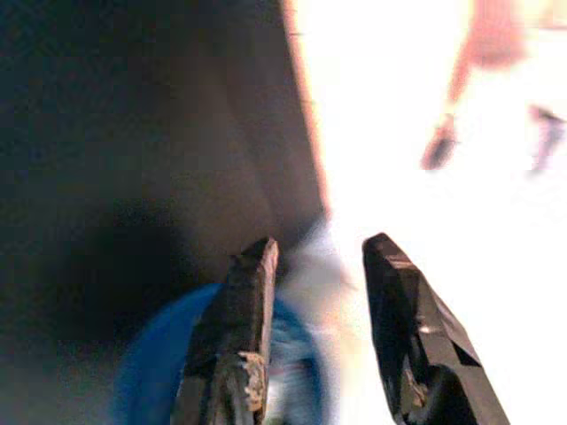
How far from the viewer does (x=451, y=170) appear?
35.94 inches

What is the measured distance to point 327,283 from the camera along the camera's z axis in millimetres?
825

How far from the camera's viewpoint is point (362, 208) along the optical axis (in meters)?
0.893

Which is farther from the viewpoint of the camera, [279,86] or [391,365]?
[279,86]

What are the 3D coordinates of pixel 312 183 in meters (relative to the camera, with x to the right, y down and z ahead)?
(0.064, -0.055, 0.779)

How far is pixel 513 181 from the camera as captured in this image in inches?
33.84

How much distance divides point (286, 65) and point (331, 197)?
35.5 cm

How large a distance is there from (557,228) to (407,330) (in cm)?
90.5

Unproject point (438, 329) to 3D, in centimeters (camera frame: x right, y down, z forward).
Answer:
(3.0, 2.3, 6.8)

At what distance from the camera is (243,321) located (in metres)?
0.072

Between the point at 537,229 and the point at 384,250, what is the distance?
0.872 metres

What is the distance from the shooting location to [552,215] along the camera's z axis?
79.2 centimetres

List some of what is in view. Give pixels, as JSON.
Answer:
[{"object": "bucket", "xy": [155, 381]}]

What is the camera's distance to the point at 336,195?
854 mm

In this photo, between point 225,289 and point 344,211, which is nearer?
point 225,289

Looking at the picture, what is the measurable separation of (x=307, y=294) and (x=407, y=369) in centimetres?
74.9

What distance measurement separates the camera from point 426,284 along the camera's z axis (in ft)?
0.260

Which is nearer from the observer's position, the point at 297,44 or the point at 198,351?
the point at 198,351
